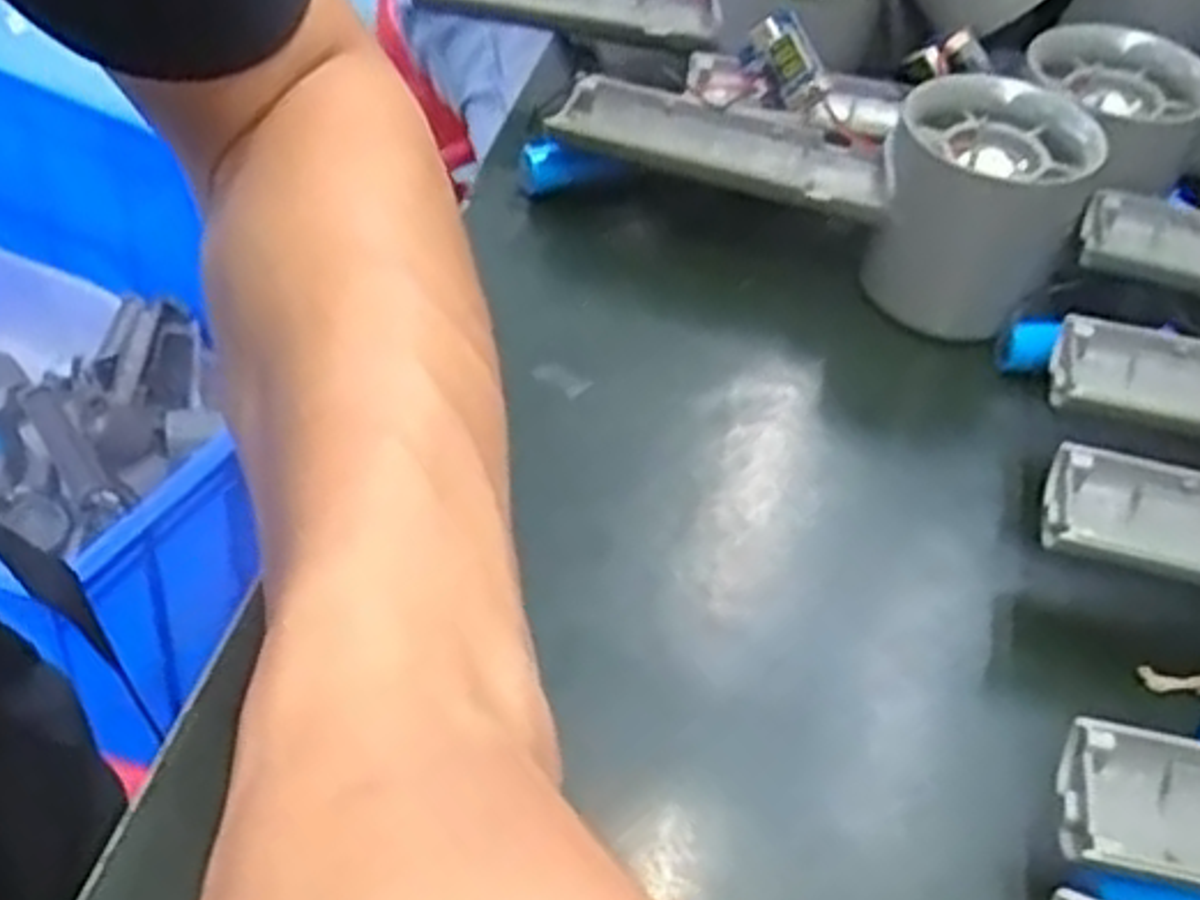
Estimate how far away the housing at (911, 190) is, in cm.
40.2
